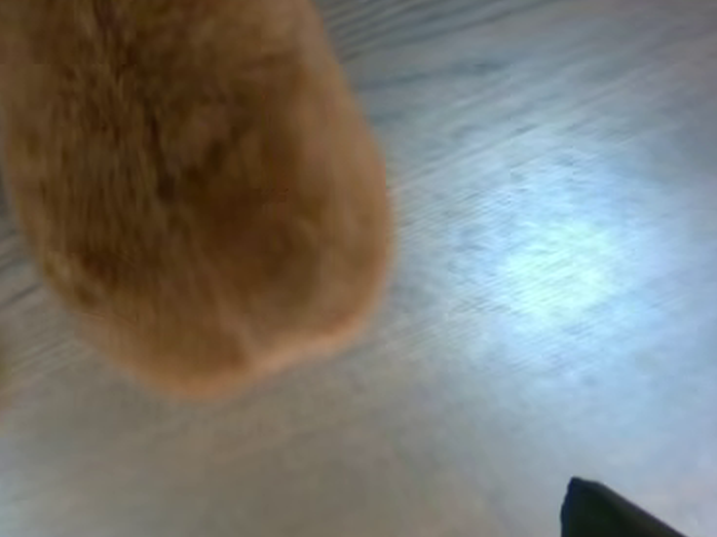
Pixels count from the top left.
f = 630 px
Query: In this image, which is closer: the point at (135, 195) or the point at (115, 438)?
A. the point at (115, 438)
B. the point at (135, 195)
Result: B. the point at (135, 195)
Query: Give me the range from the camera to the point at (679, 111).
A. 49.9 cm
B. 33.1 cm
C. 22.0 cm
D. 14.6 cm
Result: C. 22.0 cm
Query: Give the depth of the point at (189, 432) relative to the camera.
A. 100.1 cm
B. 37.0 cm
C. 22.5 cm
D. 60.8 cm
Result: C. 22.5 cm
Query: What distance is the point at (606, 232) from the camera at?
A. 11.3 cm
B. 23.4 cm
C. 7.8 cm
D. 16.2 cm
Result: B. 23.4 cm
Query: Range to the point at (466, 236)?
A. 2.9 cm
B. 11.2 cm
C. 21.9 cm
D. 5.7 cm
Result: C. 21.9 cm
